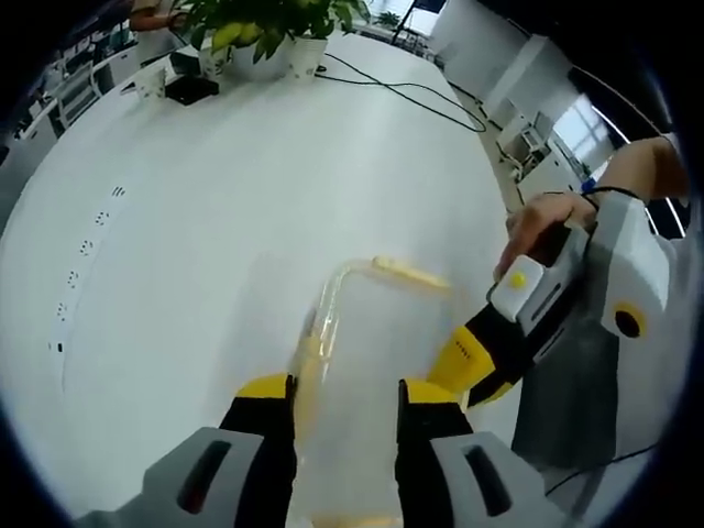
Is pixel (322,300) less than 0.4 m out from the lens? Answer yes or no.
yes
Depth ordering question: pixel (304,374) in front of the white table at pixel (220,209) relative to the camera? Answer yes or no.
yes
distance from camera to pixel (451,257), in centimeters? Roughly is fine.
~27 cm
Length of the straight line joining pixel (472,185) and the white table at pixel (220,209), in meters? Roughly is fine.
~0.40 m
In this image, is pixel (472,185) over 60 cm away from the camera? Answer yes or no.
no
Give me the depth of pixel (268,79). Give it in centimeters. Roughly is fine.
~34 cm
